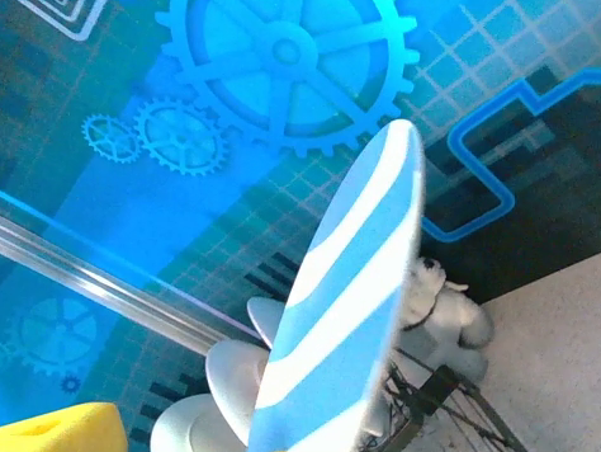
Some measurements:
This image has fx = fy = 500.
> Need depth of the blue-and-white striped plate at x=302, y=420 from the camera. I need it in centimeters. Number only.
20.2
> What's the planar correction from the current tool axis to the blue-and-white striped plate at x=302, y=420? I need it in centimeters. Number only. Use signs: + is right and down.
-2.6, 8.2
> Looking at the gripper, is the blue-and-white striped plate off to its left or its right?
left
